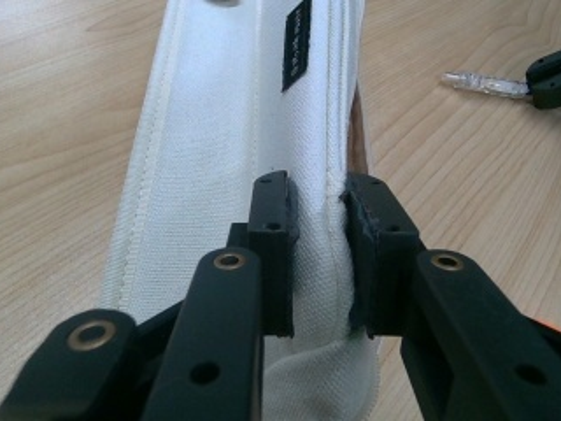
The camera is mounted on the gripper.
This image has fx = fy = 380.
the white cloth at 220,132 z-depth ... 19.0 cm
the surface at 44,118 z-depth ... 18.9 cm
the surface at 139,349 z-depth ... 6.4 cm
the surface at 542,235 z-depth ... 21.3 cm
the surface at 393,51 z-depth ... 26.1 cm
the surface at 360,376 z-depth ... 9.8 cm
